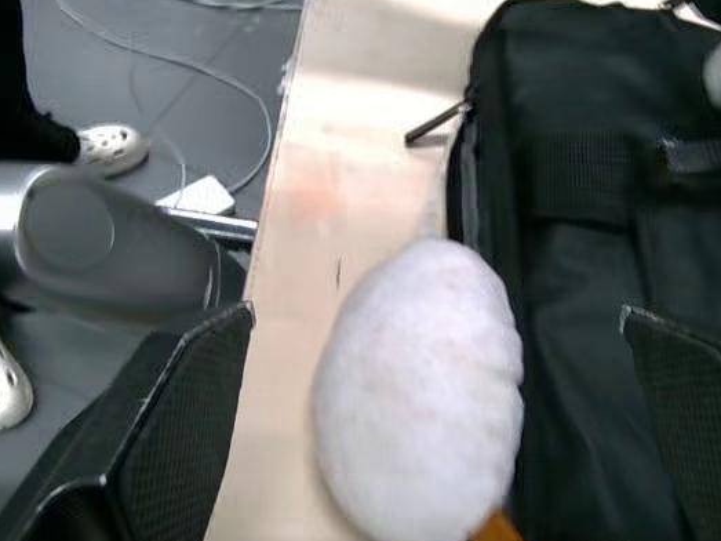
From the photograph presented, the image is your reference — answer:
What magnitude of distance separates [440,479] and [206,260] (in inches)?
14.03

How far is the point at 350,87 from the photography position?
0.775 ft

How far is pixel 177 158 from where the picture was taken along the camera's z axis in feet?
3.57

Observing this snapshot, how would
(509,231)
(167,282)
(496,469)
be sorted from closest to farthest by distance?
(496,469) → (509,231) → (167,282)

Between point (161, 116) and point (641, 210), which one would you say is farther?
point (161, 116)

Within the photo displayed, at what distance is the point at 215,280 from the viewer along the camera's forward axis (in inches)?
18.25

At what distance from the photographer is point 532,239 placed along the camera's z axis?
0.17 meters

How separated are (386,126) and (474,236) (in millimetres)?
65

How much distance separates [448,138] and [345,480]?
14.7cm

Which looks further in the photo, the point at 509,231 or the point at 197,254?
the point at 197,254

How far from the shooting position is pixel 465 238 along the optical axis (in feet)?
0.66

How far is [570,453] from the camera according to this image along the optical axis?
131mm

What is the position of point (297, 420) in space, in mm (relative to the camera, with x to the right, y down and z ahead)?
(-18, 43, 154)

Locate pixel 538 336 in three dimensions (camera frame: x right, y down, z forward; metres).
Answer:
(0.050, 0.019, 0.149)

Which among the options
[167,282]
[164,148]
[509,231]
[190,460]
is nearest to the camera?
[190,460]

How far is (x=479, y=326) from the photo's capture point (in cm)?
14.2

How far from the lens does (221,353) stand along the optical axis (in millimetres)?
86

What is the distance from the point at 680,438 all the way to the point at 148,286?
1.211ft

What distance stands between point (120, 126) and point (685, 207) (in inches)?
41.99

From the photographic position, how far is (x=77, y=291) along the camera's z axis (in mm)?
342

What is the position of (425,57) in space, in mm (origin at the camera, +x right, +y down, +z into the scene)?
(31, -101, 253)

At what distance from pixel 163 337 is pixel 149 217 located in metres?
0.34
